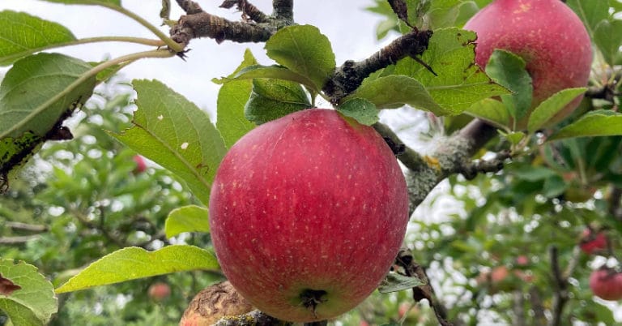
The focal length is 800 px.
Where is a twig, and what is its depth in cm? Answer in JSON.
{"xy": [375, 63], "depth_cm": 30.6}
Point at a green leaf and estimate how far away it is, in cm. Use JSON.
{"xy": [140, 266], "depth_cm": 34.0}
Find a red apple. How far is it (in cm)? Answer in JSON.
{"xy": [308, 214], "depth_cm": 27.1}
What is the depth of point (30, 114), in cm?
29.8
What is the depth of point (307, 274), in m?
0.276
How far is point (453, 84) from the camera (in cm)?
31.6
